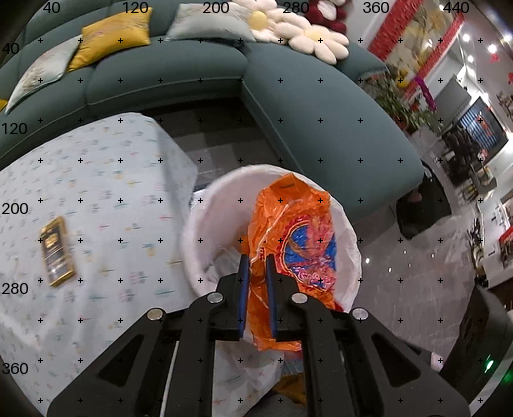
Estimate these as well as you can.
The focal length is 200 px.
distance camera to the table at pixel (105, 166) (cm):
25
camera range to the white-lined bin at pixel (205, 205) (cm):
24
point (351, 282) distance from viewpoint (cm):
25
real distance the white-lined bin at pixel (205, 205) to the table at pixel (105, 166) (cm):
20
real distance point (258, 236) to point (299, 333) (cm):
8
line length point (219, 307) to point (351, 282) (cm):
25
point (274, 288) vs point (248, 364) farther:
point (248, 364)
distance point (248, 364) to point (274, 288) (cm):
25
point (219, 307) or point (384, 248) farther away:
point (384, 248)
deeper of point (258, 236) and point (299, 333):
point (258, 236)
